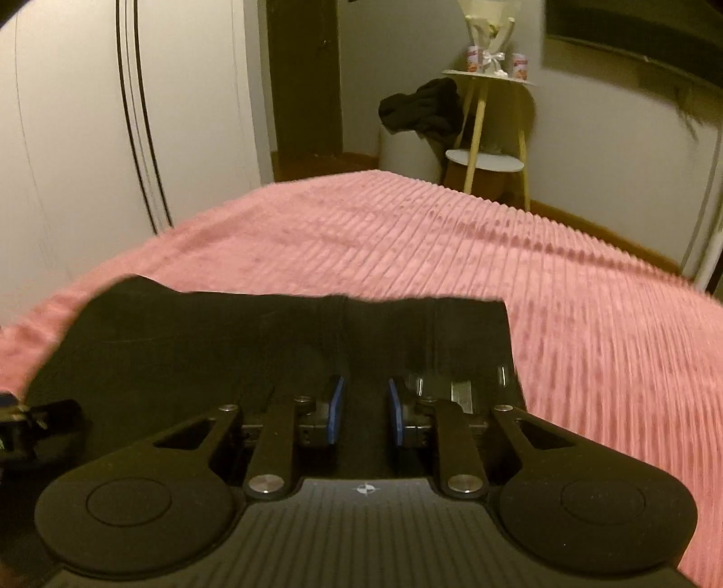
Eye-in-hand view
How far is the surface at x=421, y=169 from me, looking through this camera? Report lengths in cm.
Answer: 157.5
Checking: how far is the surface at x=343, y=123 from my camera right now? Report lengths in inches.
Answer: 82.6
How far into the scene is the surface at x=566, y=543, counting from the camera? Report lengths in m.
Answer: 0.038
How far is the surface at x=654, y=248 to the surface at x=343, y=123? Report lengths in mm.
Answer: 2046
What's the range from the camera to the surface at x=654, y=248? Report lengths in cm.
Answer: 118.5
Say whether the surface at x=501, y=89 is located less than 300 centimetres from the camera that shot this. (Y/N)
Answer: Y
